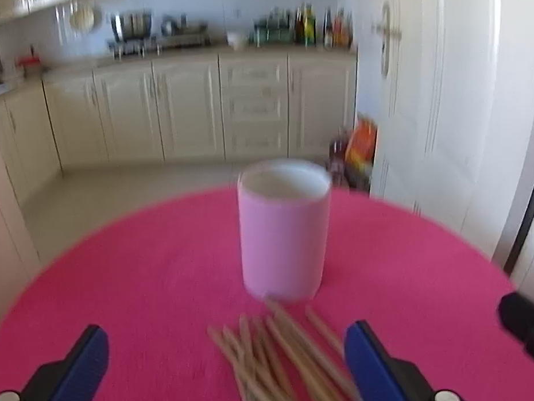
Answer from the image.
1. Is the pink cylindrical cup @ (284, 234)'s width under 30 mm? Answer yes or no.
no
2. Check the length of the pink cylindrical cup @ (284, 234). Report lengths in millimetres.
122 mm
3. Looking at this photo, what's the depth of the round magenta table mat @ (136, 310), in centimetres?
31.2 cm
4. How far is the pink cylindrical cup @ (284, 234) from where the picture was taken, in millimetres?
269 mm
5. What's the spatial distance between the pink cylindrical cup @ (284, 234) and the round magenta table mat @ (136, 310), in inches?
5.9 in
